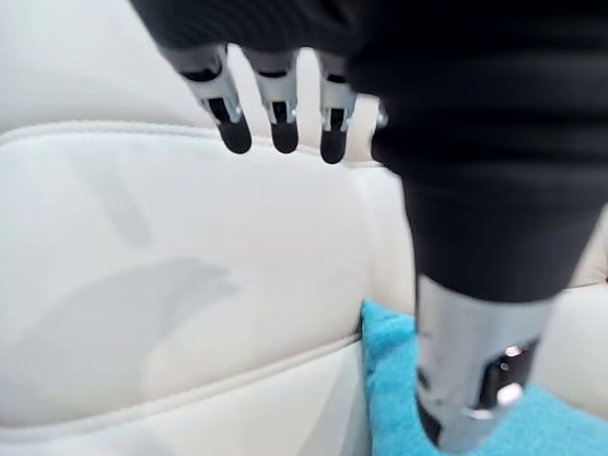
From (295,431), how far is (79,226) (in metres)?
0.192

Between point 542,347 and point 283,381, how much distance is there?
0.410 metres

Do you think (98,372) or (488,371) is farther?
(98,372)

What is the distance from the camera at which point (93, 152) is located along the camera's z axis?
214mm

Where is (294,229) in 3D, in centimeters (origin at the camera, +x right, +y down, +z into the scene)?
(-0.7, 0.1, 28.1)

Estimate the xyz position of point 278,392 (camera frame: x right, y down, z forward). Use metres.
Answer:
(-0.018, 0.116, 0.234)

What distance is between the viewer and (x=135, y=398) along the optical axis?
0.621 feet

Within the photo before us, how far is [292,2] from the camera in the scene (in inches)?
2.07

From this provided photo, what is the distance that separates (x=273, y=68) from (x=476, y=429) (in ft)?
0.424

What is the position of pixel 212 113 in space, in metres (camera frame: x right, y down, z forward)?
(-0.040, -0.050, 0.150)

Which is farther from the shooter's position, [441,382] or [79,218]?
[79,218]

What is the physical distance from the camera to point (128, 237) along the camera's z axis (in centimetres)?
21.1

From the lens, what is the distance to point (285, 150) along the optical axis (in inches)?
8.14

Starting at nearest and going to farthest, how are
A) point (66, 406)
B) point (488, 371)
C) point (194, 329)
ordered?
point (488, 371) < point (66, 406) < point (194, 329)

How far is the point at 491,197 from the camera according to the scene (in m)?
0.047

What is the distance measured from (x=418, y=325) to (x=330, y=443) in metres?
0.218

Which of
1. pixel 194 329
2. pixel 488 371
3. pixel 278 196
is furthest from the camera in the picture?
pixel 278 196

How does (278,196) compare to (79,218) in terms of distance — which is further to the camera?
(278,196)

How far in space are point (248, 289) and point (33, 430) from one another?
130 millimetres

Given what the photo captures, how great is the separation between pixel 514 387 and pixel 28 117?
0.880 feet

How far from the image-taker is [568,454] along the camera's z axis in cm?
19.0

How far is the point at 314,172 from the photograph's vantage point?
312 mm

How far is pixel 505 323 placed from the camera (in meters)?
0.059
